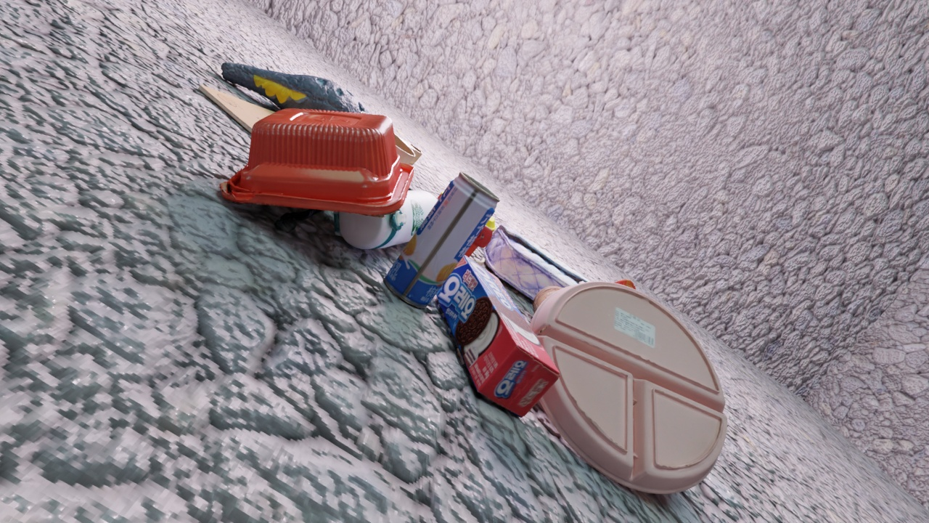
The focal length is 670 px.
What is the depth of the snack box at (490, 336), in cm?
65.4
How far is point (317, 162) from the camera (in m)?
0.61
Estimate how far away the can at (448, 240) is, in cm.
66.5
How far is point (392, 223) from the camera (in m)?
0.74
